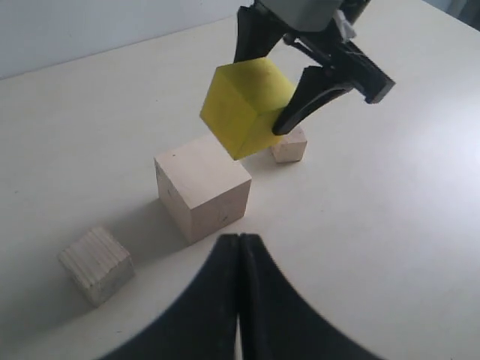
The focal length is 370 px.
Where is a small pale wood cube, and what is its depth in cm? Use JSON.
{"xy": [99, 265], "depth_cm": 35.4}
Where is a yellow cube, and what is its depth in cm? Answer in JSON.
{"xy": [250, 91], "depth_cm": 28.1}
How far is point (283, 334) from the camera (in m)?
0.066
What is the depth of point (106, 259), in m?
0.359
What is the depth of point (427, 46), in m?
0.758
